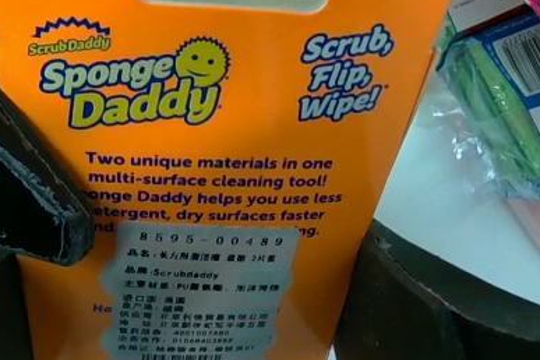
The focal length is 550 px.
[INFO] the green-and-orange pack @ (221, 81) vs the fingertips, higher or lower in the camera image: higher
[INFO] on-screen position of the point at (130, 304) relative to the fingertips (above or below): below
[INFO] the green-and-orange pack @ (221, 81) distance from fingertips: 7.2 cm
